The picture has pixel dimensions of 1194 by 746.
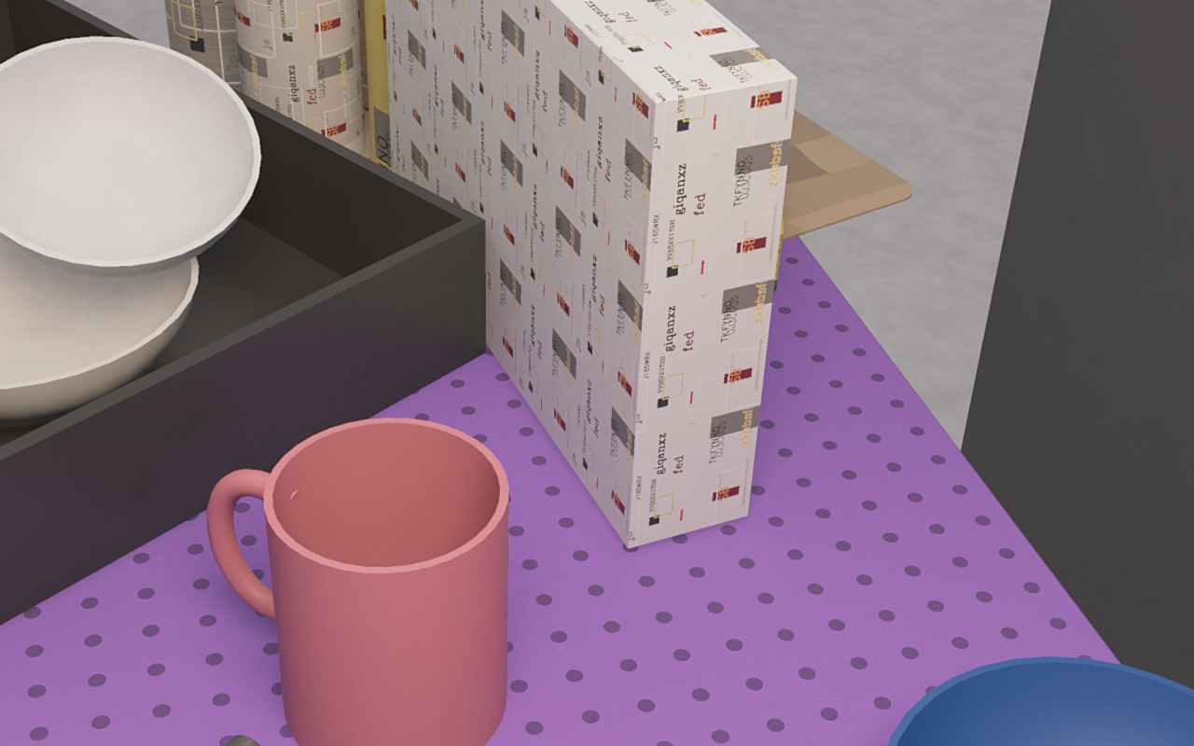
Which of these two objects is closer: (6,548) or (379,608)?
(379,608)

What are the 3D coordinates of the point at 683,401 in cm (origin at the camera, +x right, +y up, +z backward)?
(3.5, -1.1, -69.5)

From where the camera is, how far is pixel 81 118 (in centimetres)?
83.6

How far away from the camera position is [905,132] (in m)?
3.049

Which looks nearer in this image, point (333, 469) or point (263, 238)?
point (333, 469)

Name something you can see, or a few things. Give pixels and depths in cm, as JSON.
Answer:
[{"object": "bowl", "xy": [119, 157], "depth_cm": 83.8}]

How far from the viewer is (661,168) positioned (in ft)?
2.053

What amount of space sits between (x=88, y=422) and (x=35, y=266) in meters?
0.210

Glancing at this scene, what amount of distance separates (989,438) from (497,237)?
66.5cm

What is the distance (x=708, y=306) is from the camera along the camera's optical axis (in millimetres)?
673

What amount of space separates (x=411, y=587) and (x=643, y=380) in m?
0.150

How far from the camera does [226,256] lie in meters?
0.902

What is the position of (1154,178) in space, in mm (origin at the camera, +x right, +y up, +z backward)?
(351, 123, -1089)

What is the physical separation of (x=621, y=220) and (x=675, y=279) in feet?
0.100

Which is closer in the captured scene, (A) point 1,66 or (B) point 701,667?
(B) point 701,667

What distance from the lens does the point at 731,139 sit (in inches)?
24.88

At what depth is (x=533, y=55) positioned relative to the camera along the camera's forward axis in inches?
27.87

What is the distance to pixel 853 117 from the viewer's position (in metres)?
3.091
